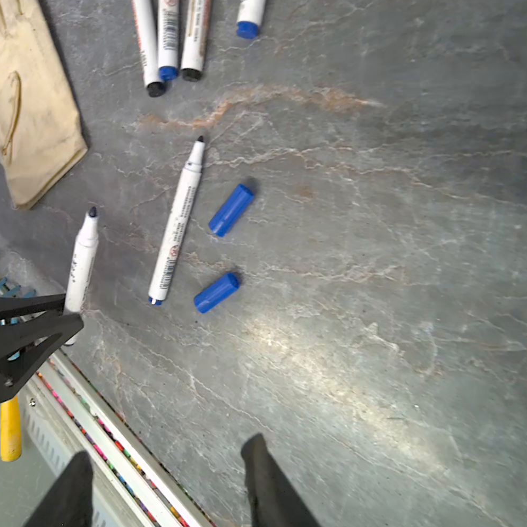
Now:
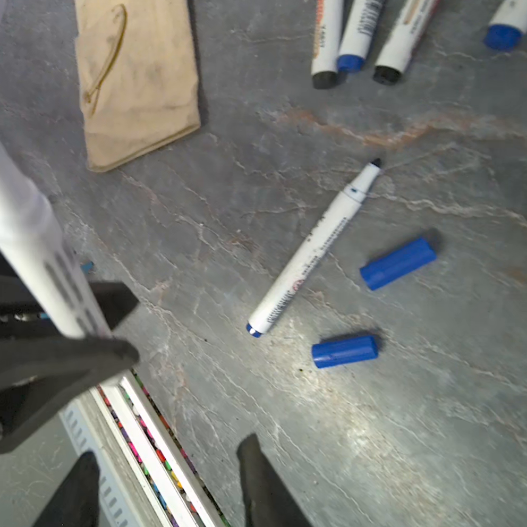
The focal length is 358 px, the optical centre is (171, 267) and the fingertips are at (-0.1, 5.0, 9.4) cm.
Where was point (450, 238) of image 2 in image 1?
[260, 180]
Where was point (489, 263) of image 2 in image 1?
[287, 190]
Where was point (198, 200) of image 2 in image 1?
[99, 208]
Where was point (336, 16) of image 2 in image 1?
[151, 41]
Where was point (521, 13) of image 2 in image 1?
[249, 11]
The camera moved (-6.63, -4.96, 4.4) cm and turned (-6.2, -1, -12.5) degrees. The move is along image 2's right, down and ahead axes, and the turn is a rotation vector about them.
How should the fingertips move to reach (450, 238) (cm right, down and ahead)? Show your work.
Same point in image 1: (260, 180)
Lens distortion: small
With the camera's turn undone = (260, 180) rotated by (6.2, 1, 12.5) degrees = (291, 161)
Shift in x = 291 - 450 = -159 px
Pixels from centre = 291 - 171 = 120 px
Depth = (focal length × move right - pixels from centre × move ahead) / shift = (358 × (-6.63) - 120 × 4.4) / (-159) = (-2373.54 - 528) / (-159) = -2901.54 / (-159) = 18.2 cm
Right of the camera = (x - centre x) × depth / focal length = (450 - 171) × 18.2 / 358 = 14.2 cm
Down from the camera = (y - centre y) × depth / focal length = (238 - 267) × 18.2 / 358 = -1.5 cm
Offset = (right, down, depth) - fingertips = (14.2, -1.5, 18.2) - (-0.1, 5.0, 9.4) = (14.3, -6.5, 8.8) cm
Would the fingertips close on that exact spot? no
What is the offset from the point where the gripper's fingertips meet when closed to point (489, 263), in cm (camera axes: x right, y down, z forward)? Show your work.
Same point in image 1: (287, 190)
Lens distortion: small
With the camera's turn undone = (287, 190) rotated by (6.2, 1, 12.5) degrees = (316, 177)
Shift in x = 316 - 489 = -173 px
Pixels from centre = 316 - 171 = 145 px
Depth = (focal length × move right - pixels from centre × move ahead) / shift = (358 × (-6.63) - 145 × 4.4) / (-173) = (-2373.54 - 638) / (-173) = -3011.54 / (-173) = 17.4 cm
Right of the camera = (x - centre x) × depth / focal length = (489 - 171) × 17.4 / 358 = 15.5 cm
Down from the camera = (y - centre y) × depth / focal length = (263 - 267) × 17.4 / 358 = -0.2 cm
Offset = (right, down, depth) - fingertips = (15.5, -0.2, 17.4) - (-0.1, 5.0, 9.4) = (15.6, -5.2, 8.0) cm
Would the fingertips close on that exact spot? no
